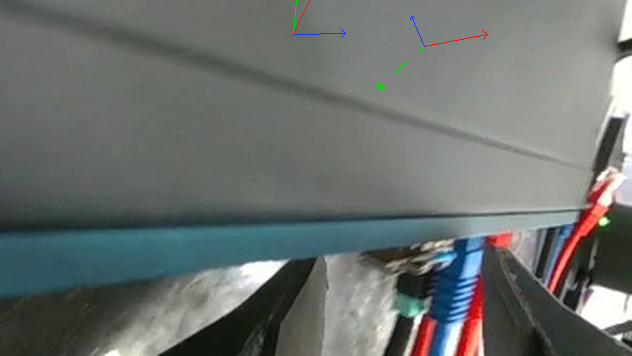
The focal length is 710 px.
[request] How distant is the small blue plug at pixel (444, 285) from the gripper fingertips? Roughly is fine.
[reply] The small blue plug at pixel (444, 285) sits 48 millimetres from the gripper's fingertips.
